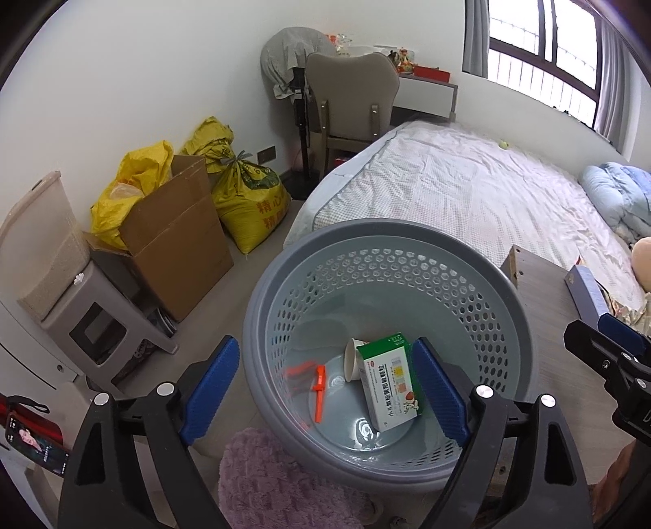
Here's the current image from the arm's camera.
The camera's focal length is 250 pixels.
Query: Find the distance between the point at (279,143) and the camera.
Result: Its depth is about 144.4 cm.
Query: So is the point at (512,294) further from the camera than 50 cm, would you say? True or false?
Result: False.
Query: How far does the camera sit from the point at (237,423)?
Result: I'd say 66.5 cm.
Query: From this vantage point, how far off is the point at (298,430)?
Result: It's 12.5 cm away.
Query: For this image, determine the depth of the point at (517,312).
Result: Roughly 19.0 cm from the viewpoint.
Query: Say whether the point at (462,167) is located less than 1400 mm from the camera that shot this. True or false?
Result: True.
